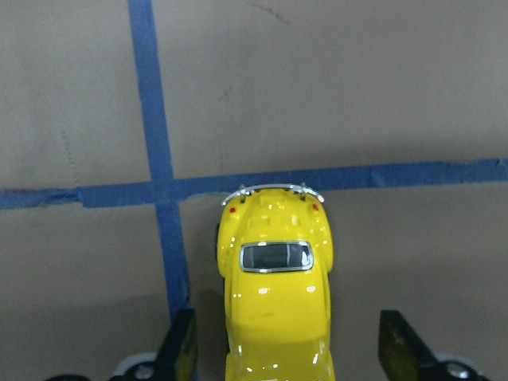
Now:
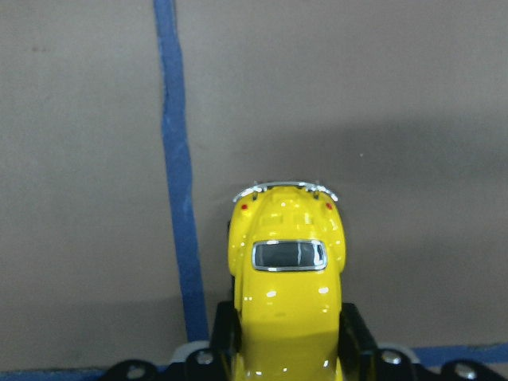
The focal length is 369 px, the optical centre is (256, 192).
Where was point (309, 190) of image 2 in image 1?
moved
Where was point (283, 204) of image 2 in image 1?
moved
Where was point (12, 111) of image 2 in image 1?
out of view
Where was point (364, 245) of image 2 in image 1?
[336, 44]
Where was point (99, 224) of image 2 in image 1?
[52, 21]
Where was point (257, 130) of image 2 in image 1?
out of view
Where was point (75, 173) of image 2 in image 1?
out of view
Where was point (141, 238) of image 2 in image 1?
[97, 38]
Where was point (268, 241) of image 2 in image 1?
moved
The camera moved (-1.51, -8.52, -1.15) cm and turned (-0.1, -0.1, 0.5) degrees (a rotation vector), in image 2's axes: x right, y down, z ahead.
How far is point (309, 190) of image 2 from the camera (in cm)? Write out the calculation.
Match in image 1: it moved, so can't triangulate
Depth ≈ 14.6 cm
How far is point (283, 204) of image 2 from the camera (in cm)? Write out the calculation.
Match in image 1: it moved, so can't triangulate
Depth ≈ 13.6 cm
